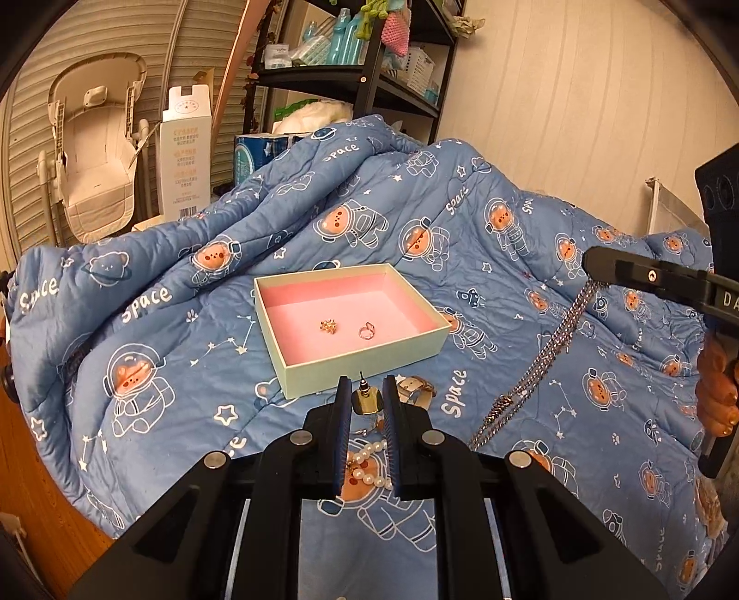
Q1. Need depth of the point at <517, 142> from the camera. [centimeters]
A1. Approximately 106.7 centimeters.

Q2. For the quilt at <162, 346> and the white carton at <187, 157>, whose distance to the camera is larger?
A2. The white carton.

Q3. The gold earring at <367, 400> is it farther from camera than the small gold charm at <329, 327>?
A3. Nope.

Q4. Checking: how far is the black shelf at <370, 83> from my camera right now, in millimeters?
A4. Approximately 577 millimeters.

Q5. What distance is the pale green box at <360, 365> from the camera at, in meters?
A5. Approximately 0.282 meters.

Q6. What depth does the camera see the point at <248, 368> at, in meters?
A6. Approximately 0.276 meters.

